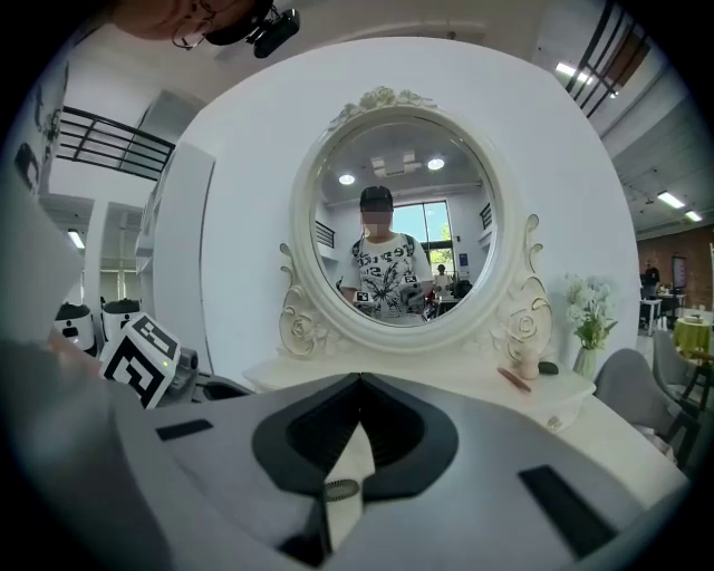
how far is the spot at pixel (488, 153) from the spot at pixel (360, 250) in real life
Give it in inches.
15.1in
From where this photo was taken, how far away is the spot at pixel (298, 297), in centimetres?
41.8cm
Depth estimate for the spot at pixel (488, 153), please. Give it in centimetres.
25.9cm
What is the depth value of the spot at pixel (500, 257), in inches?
10.8in
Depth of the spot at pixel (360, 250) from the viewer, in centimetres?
41.7cm
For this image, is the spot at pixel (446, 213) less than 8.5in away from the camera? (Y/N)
N
